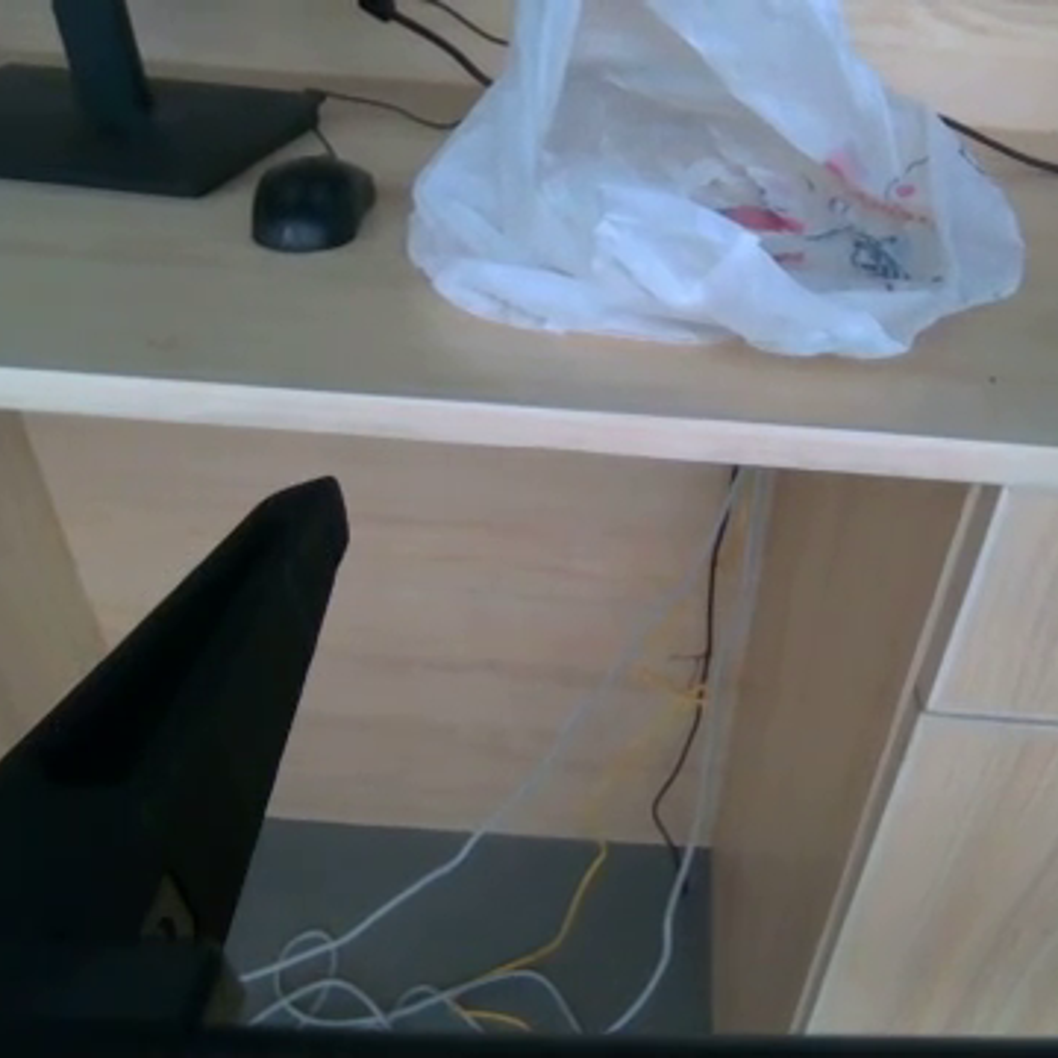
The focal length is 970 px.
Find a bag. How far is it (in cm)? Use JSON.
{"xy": [718, 180], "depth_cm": 58.5}
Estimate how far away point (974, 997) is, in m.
0.619
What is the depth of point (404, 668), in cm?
113.7
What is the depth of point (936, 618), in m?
0.448
